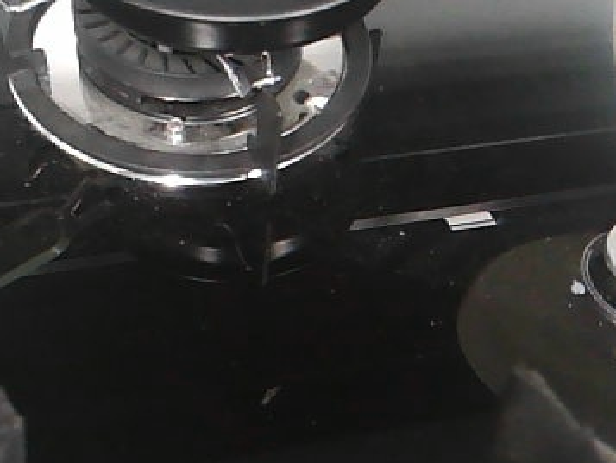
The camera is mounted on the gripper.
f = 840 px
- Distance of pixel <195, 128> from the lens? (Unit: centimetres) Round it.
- The camera is 38 centimetres from pixel <195, 128>.
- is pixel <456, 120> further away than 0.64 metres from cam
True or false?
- false
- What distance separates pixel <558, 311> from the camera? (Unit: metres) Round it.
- Roughly 0.35 metres.
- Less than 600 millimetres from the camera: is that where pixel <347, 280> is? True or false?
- true
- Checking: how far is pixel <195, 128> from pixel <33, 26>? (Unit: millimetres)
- It's about 96 millimetres.
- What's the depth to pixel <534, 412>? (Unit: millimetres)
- The camera is 100 millimetres from pixel <534, 412>.
